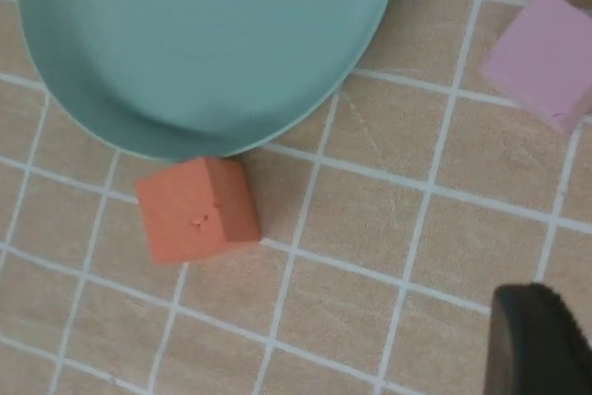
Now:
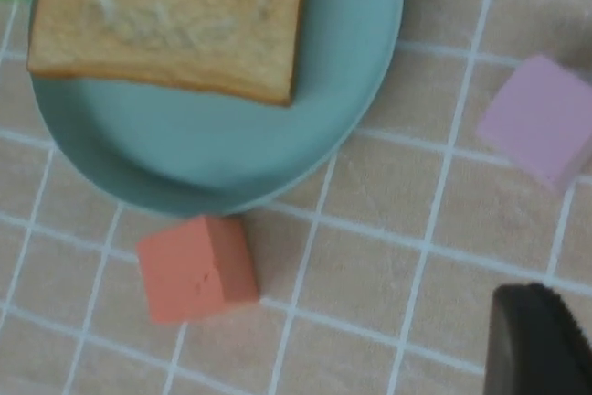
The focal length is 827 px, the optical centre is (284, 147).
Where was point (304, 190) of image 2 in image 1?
[305, 132]
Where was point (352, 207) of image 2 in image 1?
[354, 148]
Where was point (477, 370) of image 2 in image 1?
[479, 310]
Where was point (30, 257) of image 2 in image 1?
[30, 199]
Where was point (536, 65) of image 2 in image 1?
[545, 3]
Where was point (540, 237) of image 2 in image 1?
[544, 178]
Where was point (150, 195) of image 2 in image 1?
[150, 136]
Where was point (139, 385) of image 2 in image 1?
[140, 325]
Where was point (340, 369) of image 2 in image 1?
[341, 310]
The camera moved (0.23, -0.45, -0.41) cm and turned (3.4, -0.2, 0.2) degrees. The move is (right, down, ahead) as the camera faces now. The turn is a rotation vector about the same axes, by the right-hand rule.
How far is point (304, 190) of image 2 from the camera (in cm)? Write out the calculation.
In image 1: (305, 132)
Lens distortion: small
With the camera's turn undone = (305, 132) rotated by (-3.4, 0.2, -0.2) degrees = (308, 181)
Parallax in y = 181 - 190 = -9 px, too small to triangulate
Depth by eye ~ 35.9 cm
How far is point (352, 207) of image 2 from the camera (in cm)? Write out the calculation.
In image 1: (354, 148)
Lens distortion: small
With the camera's turn undone = (354, 148) rotated by (-3.4, 0.2, -0.2) degrees = (357, 197)
Parallax in y = 197 - 207 = -10 px
Pixels from centre = 197 - 147 = 50 px
Depth = (focal length * move down - pixels from centre * move ahead) / parallax = (827 * (-0.45) - 50 * (-0.41)) / (-10) = (-372.15 - (-20.5)) / (-10) = -351.65 / (-10) = 35.2 cm
